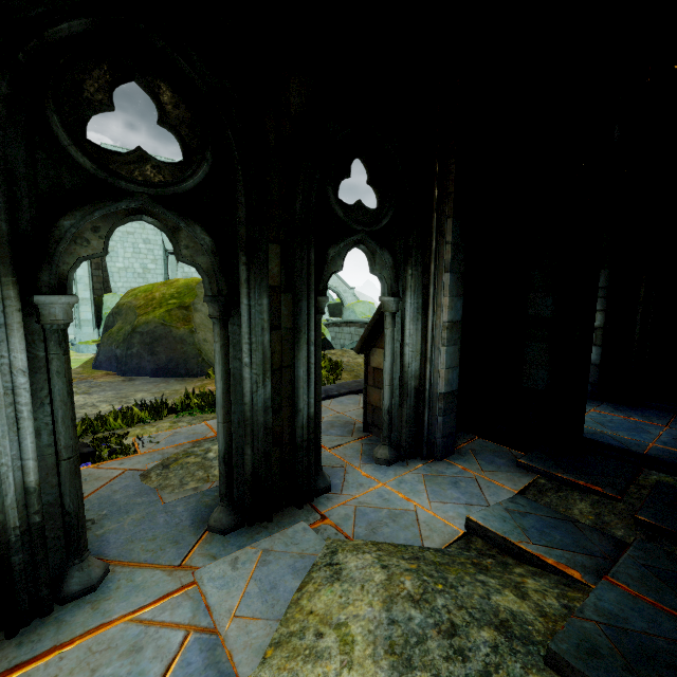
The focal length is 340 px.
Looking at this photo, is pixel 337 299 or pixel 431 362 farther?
pixel 337 299

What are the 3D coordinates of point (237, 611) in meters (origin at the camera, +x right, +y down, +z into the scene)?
(-0.71, 1.93, 2.39)

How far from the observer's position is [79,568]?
2.53m

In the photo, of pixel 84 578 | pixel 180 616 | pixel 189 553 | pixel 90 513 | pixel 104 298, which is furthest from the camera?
pixel 104 298

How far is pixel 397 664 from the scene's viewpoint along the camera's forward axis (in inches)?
73.8

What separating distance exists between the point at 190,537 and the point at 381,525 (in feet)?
5.90

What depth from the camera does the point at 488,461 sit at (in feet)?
15.2

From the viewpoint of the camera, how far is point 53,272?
2.28m

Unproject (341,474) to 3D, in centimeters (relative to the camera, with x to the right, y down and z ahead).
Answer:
(3, 172, 429)

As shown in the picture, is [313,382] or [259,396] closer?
[259,396]

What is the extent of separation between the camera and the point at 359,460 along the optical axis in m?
4.66

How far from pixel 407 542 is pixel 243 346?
2.34 meters

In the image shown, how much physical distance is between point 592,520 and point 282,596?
3.20m

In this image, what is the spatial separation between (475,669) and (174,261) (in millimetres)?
25421

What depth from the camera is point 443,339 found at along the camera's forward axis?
4.44 m

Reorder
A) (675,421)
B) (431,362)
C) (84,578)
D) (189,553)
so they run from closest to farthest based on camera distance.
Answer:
(84,578)
(189,553)
(431,362)
(675,421)

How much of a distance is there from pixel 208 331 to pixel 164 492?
30.3 feet

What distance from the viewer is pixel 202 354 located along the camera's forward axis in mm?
11188

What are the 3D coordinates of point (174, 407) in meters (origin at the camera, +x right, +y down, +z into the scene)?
(-3.50, 1.48, 7.21)

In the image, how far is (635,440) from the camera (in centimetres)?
547

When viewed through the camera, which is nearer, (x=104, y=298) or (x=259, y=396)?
(x=259, y=396)

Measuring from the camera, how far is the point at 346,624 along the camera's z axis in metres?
2.15

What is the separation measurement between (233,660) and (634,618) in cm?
246
